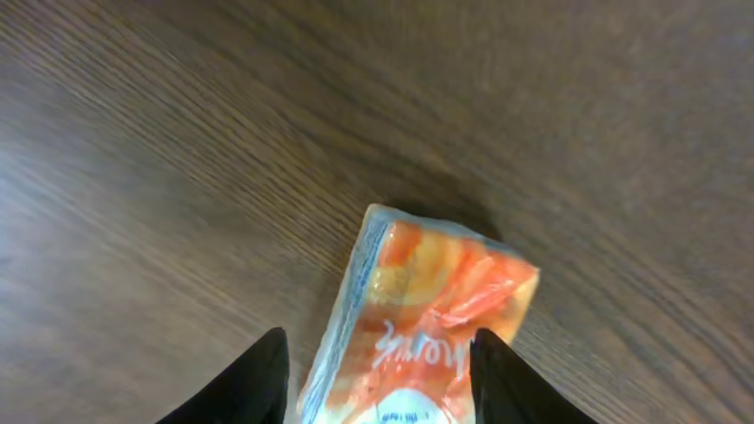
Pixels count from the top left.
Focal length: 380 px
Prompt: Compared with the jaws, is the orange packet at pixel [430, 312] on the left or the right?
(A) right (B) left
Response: A

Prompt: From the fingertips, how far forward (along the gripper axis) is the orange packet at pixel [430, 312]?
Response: 1.2 cm

